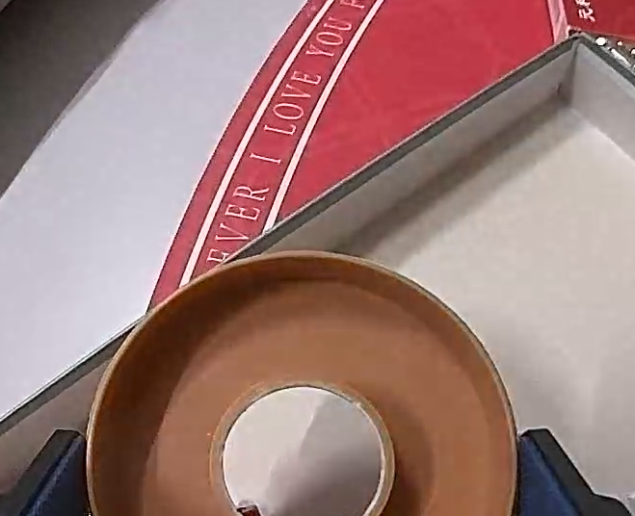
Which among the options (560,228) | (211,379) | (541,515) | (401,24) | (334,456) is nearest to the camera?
(541,515)

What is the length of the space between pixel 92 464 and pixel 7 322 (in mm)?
664

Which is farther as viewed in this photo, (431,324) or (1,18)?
(1,18)

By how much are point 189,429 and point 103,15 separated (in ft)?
3.240

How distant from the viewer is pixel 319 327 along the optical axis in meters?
0.115

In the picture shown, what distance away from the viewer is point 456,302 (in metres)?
0.189

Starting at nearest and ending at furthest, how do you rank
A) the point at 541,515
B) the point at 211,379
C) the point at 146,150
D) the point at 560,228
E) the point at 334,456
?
the point at 541,515 → the point at 211,379 → the point at 334,456 → the point at 560,228 → the point at 146,150

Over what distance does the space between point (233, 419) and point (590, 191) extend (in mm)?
166

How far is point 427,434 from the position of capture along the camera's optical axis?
107 millimetres

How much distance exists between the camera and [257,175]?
0.219 metres

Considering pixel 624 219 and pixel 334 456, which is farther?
pixel 624 219

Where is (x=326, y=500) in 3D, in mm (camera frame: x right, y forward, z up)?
(3, 159, -69)

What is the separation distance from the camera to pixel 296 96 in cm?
23.8

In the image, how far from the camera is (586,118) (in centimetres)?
22.5

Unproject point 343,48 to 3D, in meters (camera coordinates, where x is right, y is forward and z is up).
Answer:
(0.012, 0.252, 0.093)

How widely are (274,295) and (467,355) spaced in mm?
39

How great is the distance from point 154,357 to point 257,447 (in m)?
0.071

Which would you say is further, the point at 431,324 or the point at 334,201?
the point at 334,201

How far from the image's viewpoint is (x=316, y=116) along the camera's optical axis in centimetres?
23.2

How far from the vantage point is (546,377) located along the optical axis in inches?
6.88

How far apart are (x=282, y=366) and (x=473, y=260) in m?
0.104

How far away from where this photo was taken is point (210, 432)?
10.8 cm

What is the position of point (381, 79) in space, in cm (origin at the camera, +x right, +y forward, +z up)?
(2.7, 24.2, 7.6)
